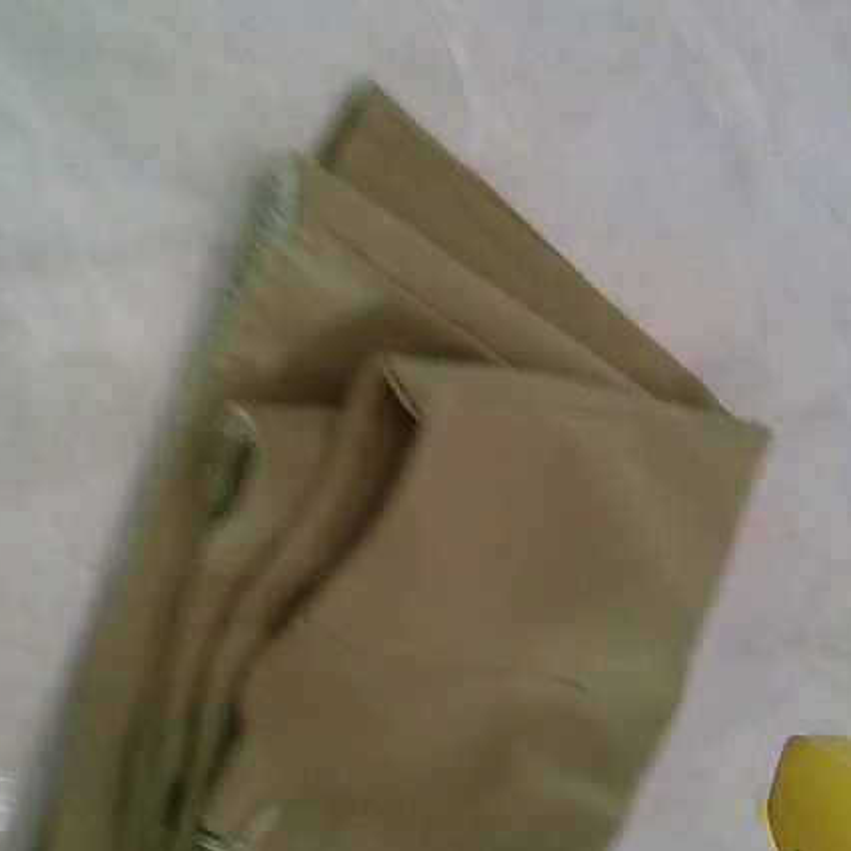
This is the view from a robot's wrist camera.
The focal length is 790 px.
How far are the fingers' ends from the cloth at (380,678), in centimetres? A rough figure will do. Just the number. 13
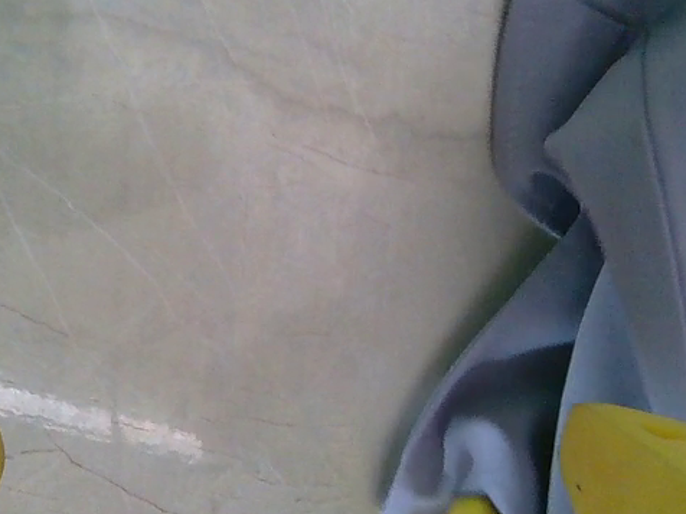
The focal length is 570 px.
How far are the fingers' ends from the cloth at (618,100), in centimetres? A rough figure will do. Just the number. 13
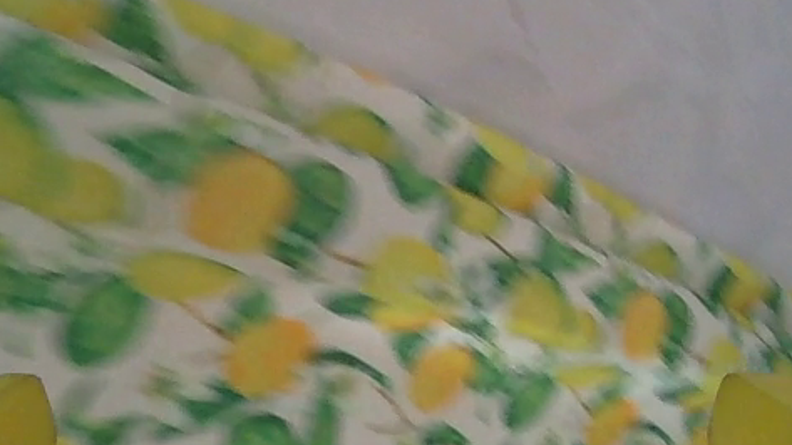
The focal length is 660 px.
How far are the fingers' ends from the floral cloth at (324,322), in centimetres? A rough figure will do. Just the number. 8
